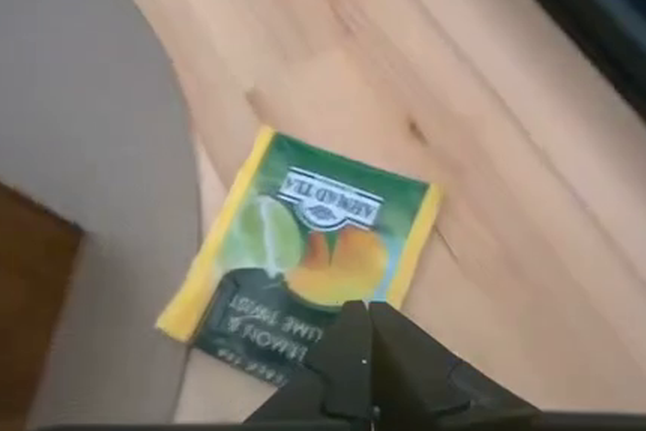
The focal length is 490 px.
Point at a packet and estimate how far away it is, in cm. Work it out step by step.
Position in the image: (317, 236)
Edges: (249, 373), (351, 161)
Size in pixels = sqrt((351 - 249)^2 + (373 - 161)^2) = 235 px
Actual size: about 7.5 cm
Distance from the camera = focal length * actual size / size in pixels = 490 * 7.5 / 235 = 15.6 cm
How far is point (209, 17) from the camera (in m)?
0.190
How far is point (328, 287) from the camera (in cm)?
14.9
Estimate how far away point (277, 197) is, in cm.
16.1
